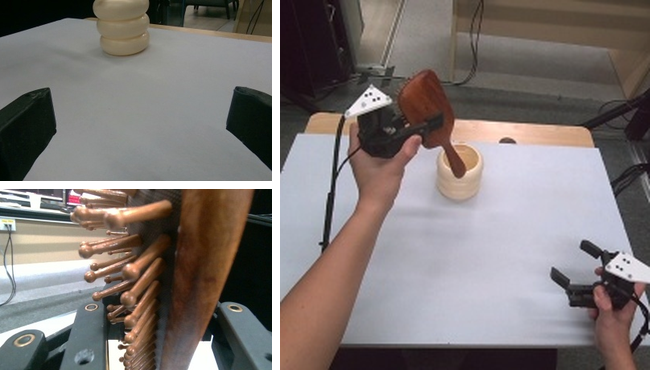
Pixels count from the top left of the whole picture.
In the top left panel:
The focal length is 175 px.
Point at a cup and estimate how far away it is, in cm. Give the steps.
Position in the image: (122, 27)
Endpoints: (97, 27), (148, 27)
Size in the image = 148 − 97 = 51 px
Physical size ≈ 9.6 cm
Depth = focal length × physical size / size in the image = 175 × 9.6 / 51 = 32.9 cm
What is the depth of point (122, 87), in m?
0.25
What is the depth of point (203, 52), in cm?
32.1
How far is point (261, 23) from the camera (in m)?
1.22
